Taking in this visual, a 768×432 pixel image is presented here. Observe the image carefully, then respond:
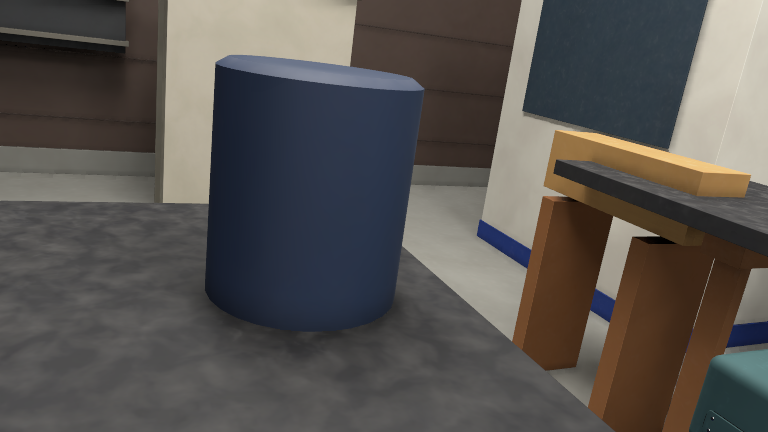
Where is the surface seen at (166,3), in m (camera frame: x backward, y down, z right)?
(-3.065, -1.104, -1.130)

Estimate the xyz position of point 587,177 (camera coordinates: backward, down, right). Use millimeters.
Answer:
(-1854, -121, 639)

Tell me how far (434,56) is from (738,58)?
297.8 cm

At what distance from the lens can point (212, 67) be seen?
314.1cm

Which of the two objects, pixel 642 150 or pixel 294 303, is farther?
pixel 642 150

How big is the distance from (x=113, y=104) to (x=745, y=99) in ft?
12.763

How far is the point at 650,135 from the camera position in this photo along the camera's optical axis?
2723mm

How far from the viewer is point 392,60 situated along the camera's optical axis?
16.173ft

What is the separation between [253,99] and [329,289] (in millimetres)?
232

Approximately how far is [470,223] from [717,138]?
210.5 centimetres

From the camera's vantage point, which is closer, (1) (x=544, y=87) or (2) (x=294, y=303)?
(2) (x=294, y=303)

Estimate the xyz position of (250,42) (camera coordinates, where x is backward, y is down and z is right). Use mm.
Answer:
(-3175, -933, -718)

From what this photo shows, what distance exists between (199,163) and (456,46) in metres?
2.737

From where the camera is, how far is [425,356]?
68.1cm

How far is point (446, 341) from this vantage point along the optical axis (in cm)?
72.3

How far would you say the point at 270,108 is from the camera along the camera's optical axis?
0.632 meters

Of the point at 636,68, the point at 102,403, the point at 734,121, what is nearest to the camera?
the point at 102,403

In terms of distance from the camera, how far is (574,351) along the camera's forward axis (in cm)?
243.5

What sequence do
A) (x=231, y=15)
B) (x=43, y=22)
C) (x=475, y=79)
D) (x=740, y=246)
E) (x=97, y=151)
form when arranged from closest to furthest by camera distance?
(x=740, y=246) → (x=231, y=15) → (x=43, y=22) → (x=97, y=151) → (x=475, y=79)

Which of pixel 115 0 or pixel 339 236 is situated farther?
pixel 115 0

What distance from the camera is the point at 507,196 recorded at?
3.774 metres

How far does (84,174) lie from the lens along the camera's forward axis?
429.2 cm

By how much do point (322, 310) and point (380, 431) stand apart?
0.193 metres
